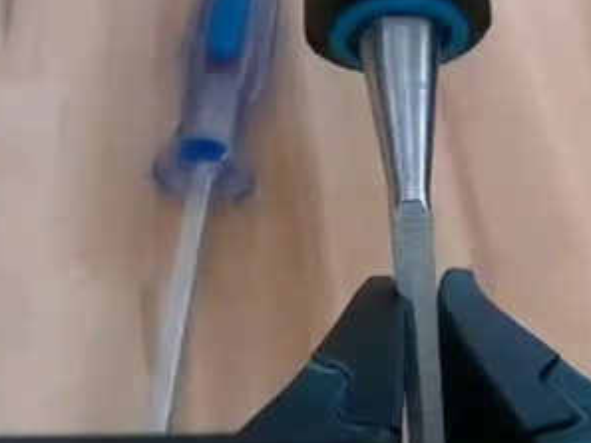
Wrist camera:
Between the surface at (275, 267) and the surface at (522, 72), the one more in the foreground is the surface at (275, 267).
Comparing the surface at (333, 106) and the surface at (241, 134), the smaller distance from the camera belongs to the surface at (241, 134).
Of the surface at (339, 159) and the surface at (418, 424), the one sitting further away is the surface at (339, 159).
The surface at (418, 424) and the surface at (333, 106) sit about 161 mm from each other.
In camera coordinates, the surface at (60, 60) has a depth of 228 mm.
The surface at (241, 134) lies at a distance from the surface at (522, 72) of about 123 mm.
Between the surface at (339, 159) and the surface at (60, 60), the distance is 101 mm.
